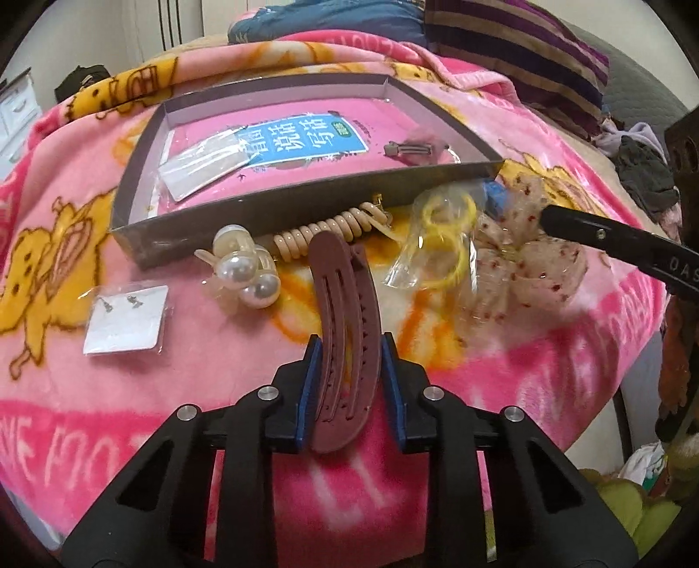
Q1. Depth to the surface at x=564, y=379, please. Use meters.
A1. 0.132 m

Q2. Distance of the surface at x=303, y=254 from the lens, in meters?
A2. 0.153 m

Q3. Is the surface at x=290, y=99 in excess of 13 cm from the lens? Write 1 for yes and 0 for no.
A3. 1

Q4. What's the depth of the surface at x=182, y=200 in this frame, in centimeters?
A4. 17.1 cm

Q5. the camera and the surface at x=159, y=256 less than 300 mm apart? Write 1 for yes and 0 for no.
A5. 1

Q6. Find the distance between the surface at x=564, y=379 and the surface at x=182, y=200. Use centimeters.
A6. 30.7 cm

